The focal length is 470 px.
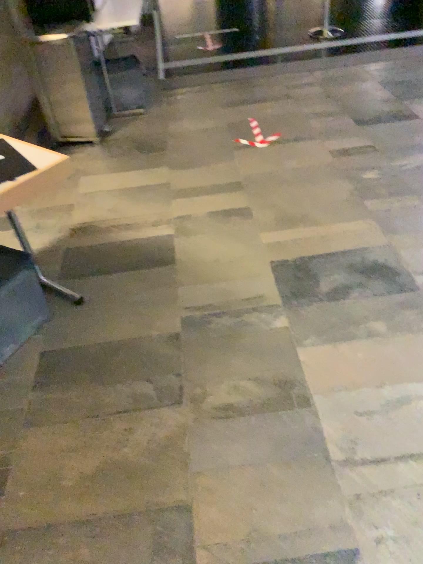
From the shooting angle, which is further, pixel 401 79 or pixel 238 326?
pixel 401 79

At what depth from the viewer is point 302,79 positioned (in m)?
4.39

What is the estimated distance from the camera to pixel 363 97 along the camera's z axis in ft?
12.8

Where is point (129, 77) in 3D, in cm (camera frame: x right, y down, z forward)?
(-69, -171, 403)

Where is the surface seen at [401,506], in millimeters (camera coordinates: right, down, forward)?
(556, 674, 1367)

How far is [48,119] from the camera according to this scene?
3.57m

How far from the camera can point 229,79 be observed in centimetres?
480

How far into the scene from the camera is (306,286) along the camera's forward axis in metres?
2.13

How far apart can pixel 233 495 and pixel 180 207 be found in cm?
173

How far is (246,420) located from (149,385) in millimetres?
403

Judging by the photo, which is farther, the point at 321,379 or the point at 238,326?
the point at 238,326

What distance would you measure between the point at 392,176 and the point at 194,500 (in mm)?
2254

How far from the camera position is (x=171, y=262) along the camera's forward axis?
2.38 meters

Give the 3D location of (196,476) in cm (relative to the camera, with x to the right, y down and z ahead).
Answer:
(-5, 64, 150)

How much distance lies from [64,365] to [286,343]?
0.91 m

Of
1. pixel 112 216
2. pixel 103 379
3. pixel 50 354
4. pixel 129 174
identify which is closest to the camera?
pixel 103 379

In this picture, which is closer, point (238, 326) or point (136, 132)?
point (238, 326)

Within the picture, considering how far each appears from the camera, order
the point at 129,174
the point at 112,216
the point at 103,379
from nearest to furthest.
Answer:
the point at 103,379 < the point at 112,216 < the point at 129,174

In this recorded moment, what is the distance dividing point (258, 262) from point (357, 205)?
737 millimetres

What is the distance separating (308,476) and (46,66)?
3114 mm

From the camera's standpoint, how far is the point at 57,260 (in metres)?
2.52

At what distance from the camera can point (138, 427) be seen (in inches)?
65.1

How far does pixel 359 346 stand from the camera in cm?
184
